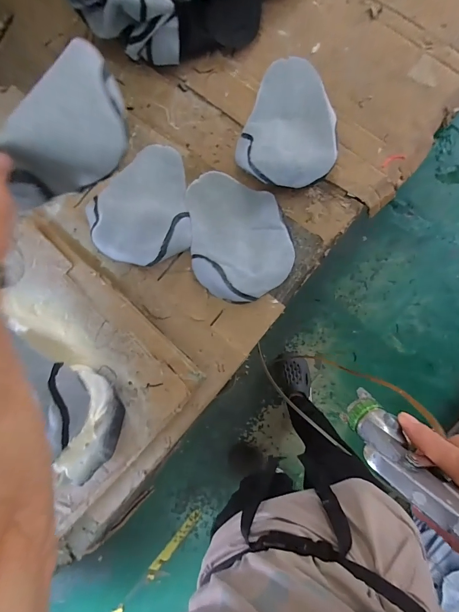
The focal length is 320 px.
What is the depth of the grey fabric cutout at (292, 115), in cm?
65.0
